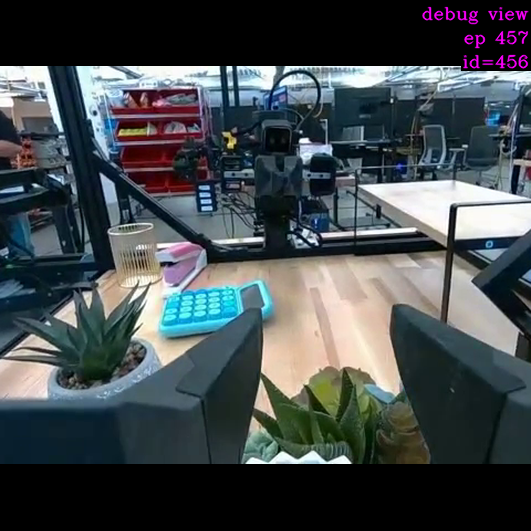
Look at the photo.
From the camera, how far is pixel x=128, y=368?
31.1 cm

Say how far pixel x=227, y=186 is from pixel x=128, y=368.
37.2 cm

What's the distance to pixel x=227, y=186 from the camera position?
60.8 cm

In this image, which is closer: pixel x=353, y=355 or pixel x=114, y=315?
pixel x=114, y=315

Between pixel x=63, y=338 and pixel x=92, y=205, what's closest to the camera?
pixel x=63, y=338

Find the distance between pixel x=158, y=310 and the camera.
56.3 cm

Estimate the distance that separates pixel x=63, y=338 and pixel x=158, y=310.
25.3 cm

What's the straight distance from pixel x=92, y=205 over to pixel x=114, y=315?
48.6 cm

